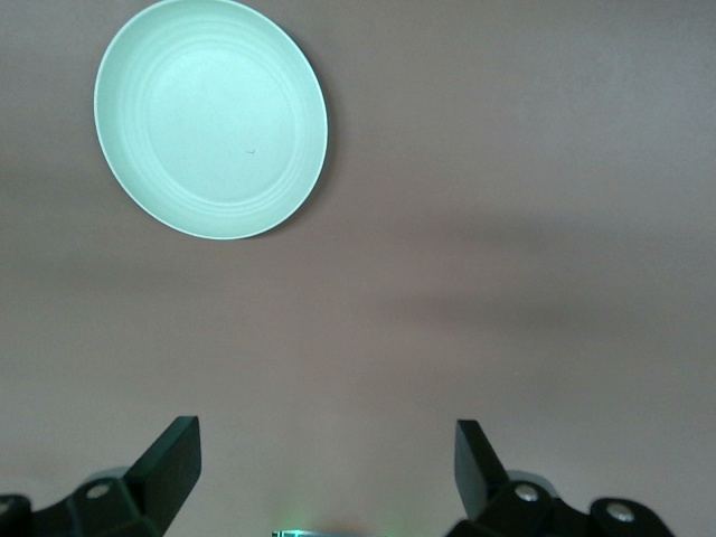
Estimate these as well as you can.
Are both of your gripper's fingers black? Yes, both gripper fingers are black.
Estimate the distance that separates the spot at pixel (147, 159) and the spot at pixel (161, 321). Measure in cm. 19.1 centimeters
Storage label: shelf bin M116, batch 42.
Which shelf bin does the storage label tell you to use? The label says to use shelf bin M116.
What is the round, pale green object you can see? It is a plate.
Kindly provide the distance between the mint green plate seen at (210, 118) and the spot at pixel (386, 478). Measure in cm. 50.7 centimeters
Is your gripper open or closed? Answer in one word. Open
